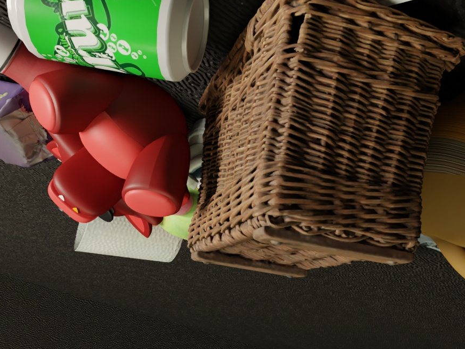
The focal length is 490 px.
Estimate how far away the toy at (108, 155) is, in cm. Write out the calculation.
Opposite edges: (85, 67), (85, 222)
Physical size ≈ 15.0 cm
Size in the image = 222 − 67 = 155 px
Distance from the camera = focal length × physical size / size in the image = 490 × 15.0 / 155 = 47.4 cm
